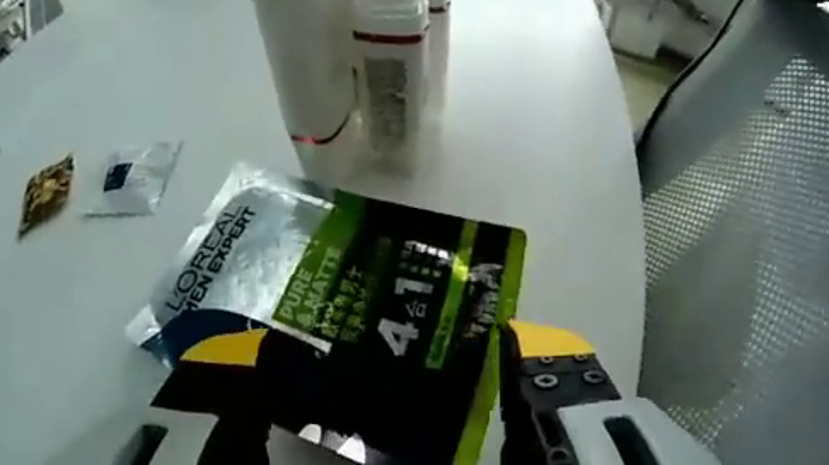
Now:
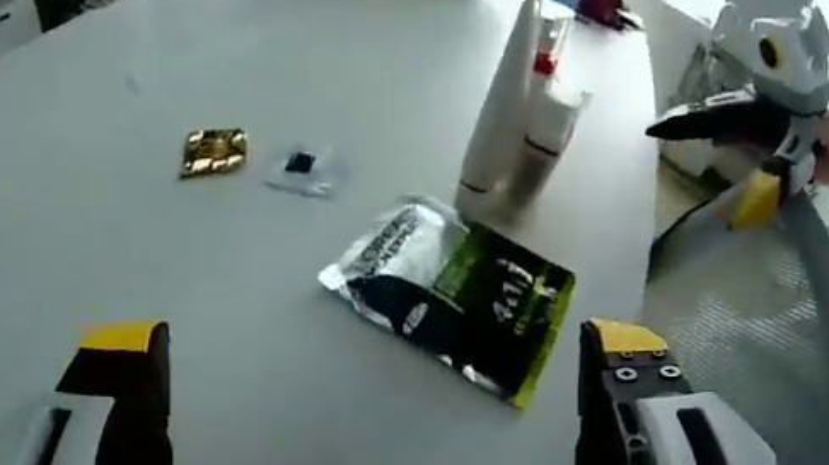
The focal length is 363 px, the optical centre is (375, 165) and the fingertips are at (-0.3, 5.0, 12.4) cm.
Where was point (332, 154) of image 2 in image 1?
[153, 153]
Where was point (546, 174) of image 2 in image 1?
[423, 80]
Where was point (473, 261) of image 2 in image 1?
[337, 256]
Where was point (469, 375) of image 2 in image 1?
[356, 454]
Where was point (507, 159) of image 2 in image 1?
[337, 76]
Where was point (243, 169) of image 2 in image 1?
[67, 205]
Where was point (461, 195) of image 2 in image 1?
[302, 154]
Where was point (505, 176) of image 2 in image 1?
[358, 105]
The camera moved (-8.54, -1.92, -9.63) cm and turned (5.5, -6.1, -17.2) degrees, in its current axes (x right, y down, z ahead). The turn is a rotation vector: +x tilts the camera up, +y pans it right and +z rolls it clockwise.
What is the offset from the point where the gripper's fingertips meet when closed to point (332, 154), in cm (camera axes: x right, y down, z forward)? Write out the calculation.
Match in image 1: (153, 153)
Lens distortion: too large to triangulate
Estimated depth ≈ 33.3 cm
Right of the camera = (x − centre x) × depth ÷ focal length = (332 − 375) × 33.3 ÷ 363 = -3.9 cm
Down from the camera = (y − centre y) × depth ÷ focal length = (154 − 165) × 33.3 ÷ 363 = -1.0 cm
Offset = (right, down, depth) − fingertips = (-3.9, -1.0, 33.3) − (-0.3, 5.0, 12.4) = (-3.6, -6.0, 20.9) cm
Between the fingers? no
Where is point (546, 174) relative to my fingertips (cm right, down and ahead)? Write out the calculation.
Match in image 1: (423, 80)
Lens distortion: too large to triangulate
Estimated depth ≈ 24.4 cm
Right of the camera ≈ 12.6 cm
Down from the camera ≈ 0.7 cm
Offset = (right, down, depth) − fingertips = (12.6, 0.7, 24.4) − (-0.3, 5.0, 12.4) = (12.9, -4.3, 12.0) cm
Between the fingers? no
